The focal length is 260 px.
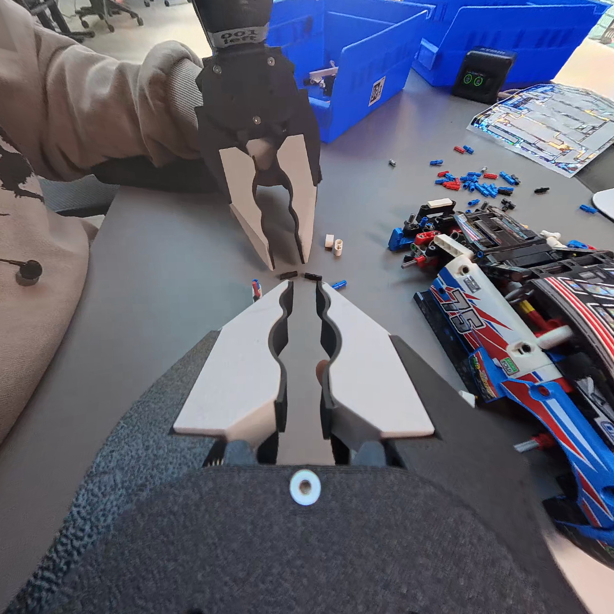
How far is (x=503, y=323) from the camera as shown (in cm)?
16.7

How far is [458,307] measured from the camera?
194 mm

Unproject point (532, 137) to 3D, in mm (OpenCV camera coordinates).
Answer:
(319, -239, 365)

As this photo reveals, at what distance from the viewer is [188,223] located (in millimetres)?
280

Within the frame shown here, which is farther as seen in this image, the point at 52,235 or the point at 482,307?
the point at 52,235

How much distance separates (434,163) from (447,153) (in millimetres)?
41

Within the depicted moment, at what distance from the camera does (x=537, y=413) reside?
14.2cm

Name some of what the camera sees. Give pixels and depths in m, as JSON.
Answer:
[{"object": "sticker sheet", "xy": [548, 122], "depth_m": 0.375}]

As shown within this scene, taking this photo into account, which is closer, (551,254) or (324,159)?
(551,254)

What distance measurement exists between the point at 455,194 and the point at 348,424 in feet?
1.119

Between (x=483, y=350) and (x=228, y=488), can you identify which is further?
(x=483, y=350)

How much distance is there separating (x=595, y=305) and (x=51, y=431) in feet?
1.110

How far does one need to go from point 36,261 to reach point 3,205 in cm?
5.2

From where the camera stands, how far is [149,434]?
0.062m

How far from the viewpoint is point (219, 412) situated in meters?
0.067

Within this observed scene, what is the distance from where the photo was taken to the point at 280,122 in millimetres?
202

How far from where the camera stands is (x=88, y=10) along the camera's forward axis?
9.953 ft

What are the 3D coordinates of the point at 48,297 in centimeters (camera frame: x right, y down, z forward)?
(-20.1, -0.8, 20.1)
